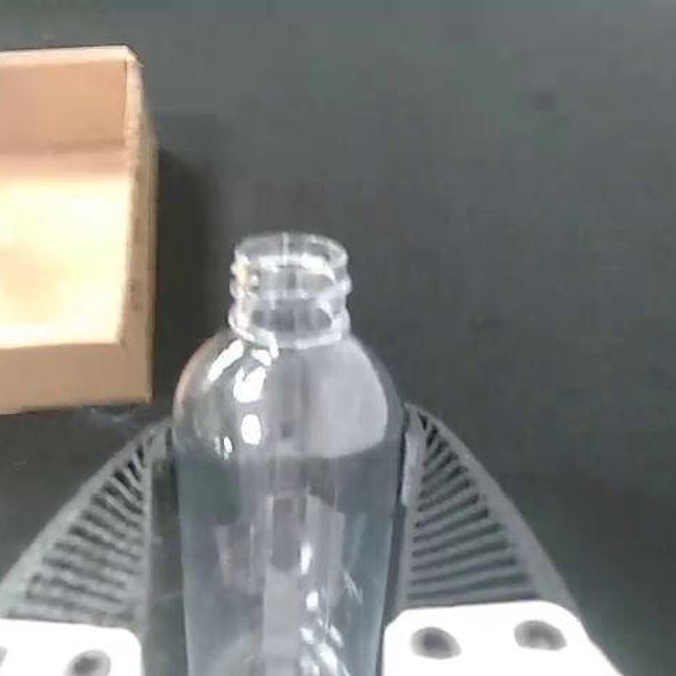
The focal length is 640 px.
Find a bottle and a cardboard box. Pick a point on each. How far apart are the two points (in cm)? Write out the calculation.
Bottle: pixel (288, 426), depth ≈ 10.1 cm
Cardboard box: pixel (6, 295), depth ≈ 27.6 cm
Offset across the image ≈ 12.8 cm
Depth offset = 27.6 - 10.1 = 17.5 cm
Distance = sqrt(offset across the image^2 + depth offset^2) = sqrt(12.8^2 + 17.5^2) = 21.7 cm
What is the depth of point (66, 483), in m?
0.235
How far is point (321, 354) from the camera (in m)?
0.106
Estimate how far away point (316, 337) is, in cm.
10.6
